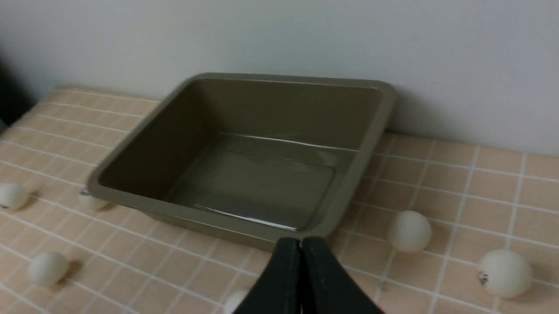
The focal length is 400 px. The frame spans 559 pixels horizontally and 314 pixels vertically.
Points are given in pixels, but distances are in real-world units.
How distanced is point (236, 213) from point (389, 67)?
9.79 inches

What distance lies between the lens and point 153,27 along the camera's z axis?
23.78 inches

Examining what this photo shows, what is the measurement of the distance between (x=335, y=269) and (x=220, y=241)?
0.391 metres

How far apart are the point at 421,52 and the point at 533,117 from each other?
5.10 inches

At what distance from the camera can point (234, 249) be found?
0.455 metres

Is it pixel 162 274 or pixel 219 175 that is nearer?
pixel 162 274

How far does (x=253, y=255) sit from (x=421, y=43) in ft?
0.941

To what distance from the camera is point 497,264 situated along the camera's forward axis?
354 mm

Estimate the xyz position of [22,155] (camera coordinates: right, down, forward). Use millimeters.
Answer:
(-485, -17, 728)

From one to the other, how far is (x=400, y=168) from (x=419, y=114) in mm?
68

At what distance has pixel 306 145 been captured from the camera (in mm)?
548

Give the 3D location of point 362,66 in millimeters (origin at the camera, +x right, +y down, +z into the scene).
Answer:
(86, -115, 462)

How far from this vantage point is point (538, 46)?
35.2 cm

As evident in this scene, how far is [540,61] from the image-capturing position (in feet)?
1.184

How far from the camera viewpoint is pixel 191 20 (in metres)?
0.555

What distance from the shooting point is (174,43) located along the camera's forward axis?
0.606 meters

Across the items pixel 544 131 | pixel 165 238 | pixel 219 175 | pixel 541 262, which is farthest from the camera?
pixel 219 175

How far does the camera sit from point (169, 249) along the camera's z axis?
481 millimetres

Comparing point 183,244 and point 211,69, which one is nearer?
point 183,244

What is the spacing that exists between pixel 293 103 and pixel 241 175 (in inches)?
4.71

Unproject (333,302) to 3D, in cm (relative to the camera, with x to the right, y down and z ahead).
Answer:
(0.9, 2.8, 8.0)

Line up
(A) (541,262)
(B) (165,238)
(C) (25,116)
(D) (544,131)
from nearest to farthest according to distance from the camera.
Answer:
(A) (541,262)
(D) (544,131)
(B) (165,238)
(C) (25,116)

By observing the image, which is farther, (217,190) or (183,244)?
(217,190)
